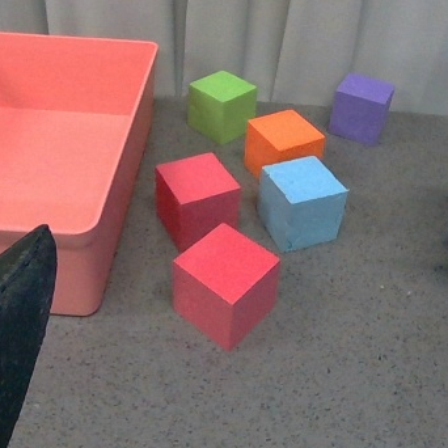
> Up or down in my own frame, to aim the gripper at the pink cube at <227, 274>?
down
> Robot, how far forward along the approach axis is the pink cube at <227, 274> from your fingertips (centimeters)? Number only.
21.0
